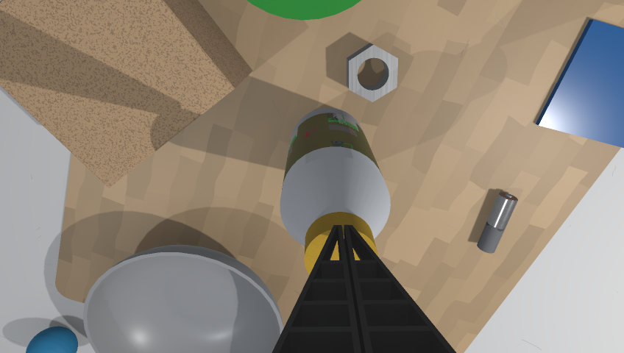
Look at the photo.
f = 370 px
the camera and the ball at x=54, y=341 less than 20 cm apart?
No

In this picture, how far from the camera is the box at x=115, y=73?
19.3 cm

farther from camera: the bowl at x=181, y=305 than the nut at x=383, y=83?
Yes

